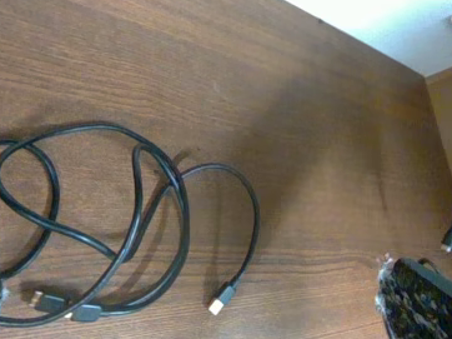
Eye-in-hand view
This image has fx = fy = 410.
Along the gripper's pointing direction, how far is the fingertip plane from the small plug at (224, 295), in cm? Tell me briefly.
21.6 cm or so.

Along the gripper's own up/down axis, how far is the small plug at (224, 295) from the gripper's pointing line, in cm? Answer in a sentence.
Nudge it 24.4 cm down.

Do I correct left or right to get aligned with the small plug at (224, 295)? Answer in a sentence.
The answer is right.

